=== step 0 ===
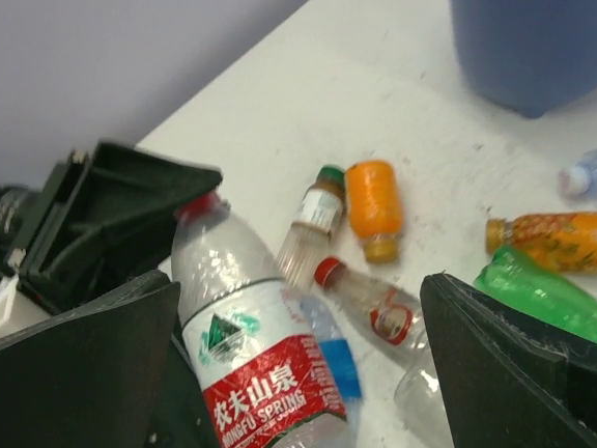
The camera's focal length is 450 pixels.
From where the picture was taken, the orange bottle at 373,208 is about 51.5 cm away.
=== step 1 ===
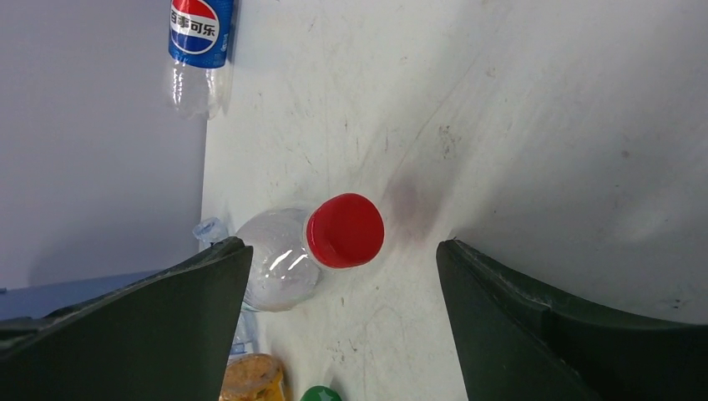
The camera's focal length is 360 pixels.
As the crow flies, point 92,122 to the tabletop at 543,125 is 49.5 cm.
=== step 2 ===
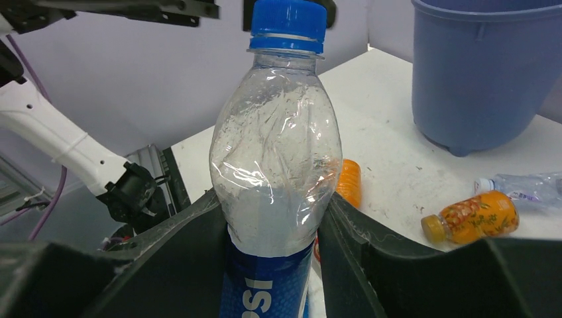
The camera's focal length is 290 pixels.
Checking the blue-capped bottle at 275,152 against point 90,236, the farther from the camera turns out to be point 90,236.
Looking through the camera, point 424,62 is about 48.2 cm away.
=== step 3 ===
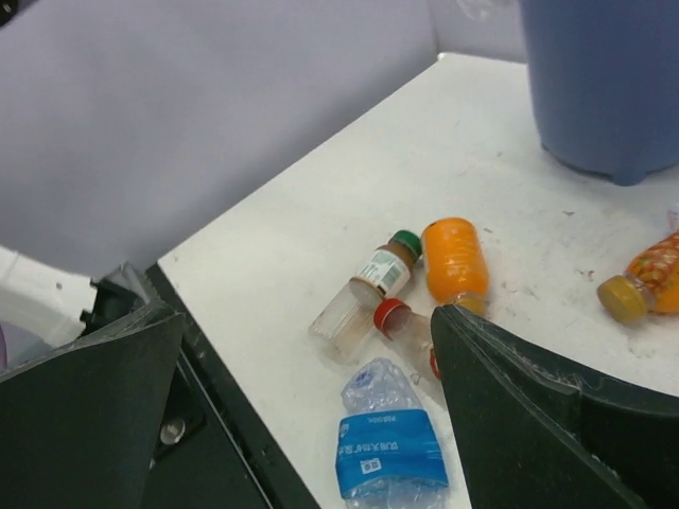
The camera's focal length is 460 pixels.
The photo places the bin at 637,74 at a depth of 45.3 cm.
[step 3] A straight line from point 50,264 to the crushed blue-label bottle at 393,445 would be 60.3 cm long.
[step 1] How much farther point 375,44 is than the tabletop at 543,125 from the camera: 6.6 cm.
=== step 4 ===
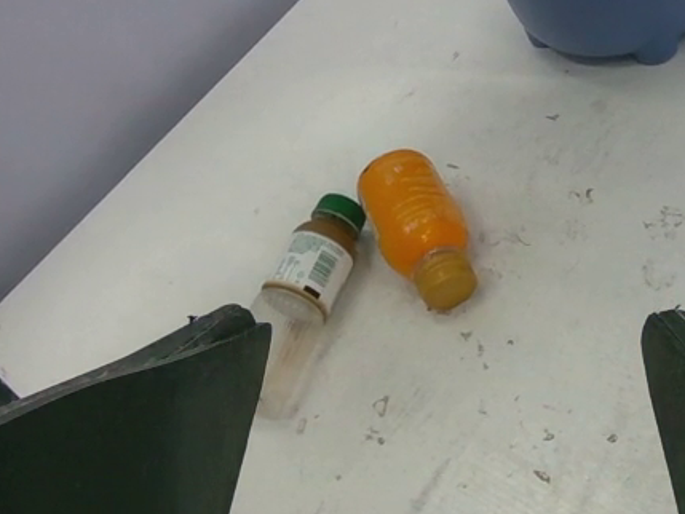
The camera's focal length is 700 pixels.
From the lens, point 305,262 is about 50.9 cm away.
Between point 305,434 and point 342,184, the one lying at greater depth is point 342,184.
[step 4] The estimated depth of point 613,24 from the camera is 50.6 cm.
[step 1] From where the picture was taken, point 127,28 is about 38.8 cm away.
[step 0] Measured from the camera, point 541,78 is 50.3 cm away.
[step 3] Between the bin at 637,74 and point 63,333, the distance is 61.2 cm.
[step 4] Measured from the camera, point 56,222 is 82.6 cm away.
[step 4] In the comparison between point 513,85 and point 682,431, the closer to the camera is point 682,431.
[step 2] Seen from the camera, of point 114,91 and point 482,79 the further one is point 114,91.
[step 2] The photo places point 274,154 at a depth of 10.7 cm.
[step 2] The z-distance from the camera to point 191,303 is 8.0 cm.
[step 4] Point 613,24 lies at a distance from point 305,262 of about 29.8 cm.
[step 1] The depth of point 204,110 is 40.2 cm.
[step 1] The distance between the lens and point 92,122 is 43.1 cm.
